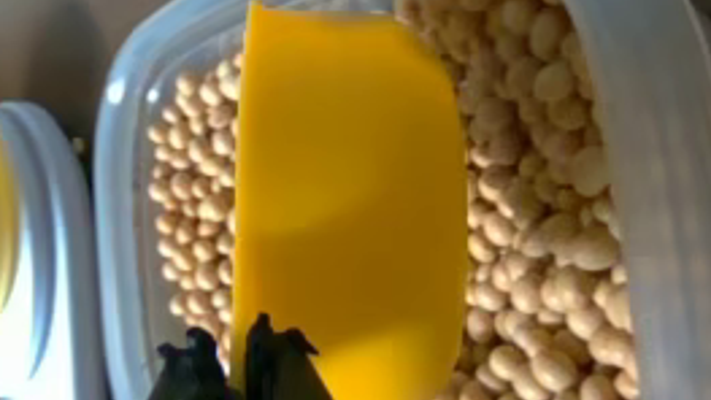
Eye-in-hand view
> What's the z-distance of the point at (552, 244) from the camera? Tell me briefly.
About 158 millimeters from the camera.
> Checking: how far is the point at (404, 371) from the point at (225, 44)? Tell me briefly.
Just about 107 millimeters.
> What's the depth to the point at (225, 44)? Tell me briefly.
The point at (225, 44) sits about 203 millimeters away.
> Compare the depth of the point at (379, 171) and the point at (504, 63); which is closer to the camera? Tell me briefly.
the point at (379, 171)
